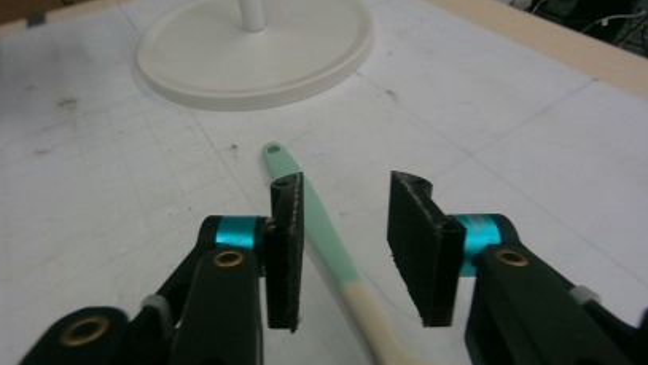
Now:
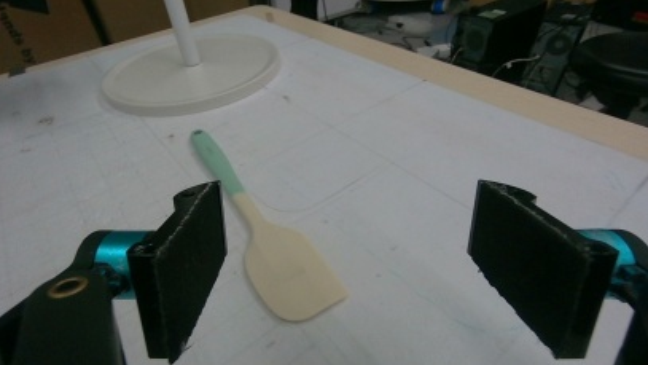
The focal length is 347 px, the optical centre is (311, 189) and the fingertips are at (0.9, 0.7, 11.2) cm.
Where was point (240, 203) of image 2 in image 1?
[354, 299]
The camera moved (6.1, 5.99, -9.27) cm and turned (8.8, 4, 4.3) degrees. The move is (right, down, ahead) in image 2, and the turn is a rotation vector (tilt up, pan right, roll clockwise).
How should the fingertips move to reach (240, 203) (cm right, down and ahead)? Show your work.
Same point in image 1: (354, 299)
Lens distortion: small
With the camera's turn undone = (354, 299) rotated by (-8.8, -4, -4.3) degrees = (342, 357)
Disparity in y = 357 − 203 = 154 px
Pixels from centre = 357 − 189 = 168 px
Depth = (focal length × move down − pixels from centre × move ahead) / disparity = (347 × 5.99 − 168 × (-9.27)) / 154 = (2078.53 − (-1557.36)) / 154 = 3635.89 / 154 = 23.6 cm
Right of the camera = (x − centre x) × depth / focal length = (240 − 311) × 23.6 / 347 = -4.8 cm
Down from the camera = (y − centre y) × depth / focal length = (203 − 189) × 23.6 / 347 = 1.0 cm
Offset = (right, down, depth) − fingertips = (-4.8, 1.0, 23.6) − (0.9, 0.7, 11.2) = (-5.7, 0.3, 12.4) cm
Would the fingertips close on that exact spot? no
